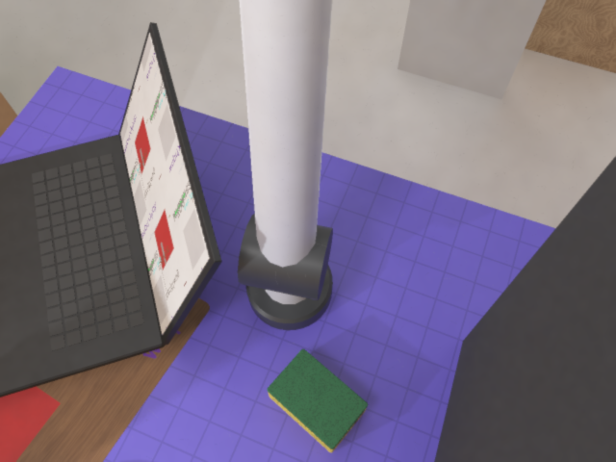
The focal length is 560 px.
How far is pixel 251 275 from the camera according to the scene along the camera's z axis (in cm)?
59.6

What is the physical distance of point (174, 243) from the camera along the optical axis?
62.1cm

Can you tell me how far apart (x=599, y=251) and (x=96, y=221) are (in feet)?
2.041

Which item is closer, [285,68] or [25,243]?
[285,68]

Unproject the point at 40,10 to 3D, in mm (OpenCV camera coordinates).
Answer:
(-1054, -872, 2226)

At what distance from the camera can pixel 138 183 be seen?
0.737 m

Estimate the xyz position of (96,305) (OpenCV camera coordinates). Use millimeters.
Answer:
(-261, 92, 696)

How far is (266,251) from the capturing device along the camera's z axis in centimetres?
57.7

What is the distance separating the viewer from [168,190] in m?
0.631

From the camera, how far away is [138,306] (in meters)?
0.695

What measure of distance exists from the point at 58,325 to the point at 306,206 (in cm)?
37.2

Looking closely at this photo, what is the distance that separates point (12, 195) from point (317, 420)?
511 mm

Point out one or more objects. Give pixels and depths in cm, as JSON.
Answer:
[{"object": "laptop", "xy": [103, 241], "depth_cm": 73.6}, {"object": "sponge", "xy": [317, 399], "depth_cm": 61.7}]

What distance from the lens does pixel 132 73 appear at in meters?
2.071

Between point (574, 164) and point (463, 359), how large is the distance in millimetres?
1468

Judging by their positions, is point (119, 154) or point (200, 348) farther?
point (119, 154)

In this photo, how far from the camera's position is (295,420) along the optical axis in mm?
638

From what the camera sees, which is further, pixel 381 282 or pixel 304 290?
pixel 381 282
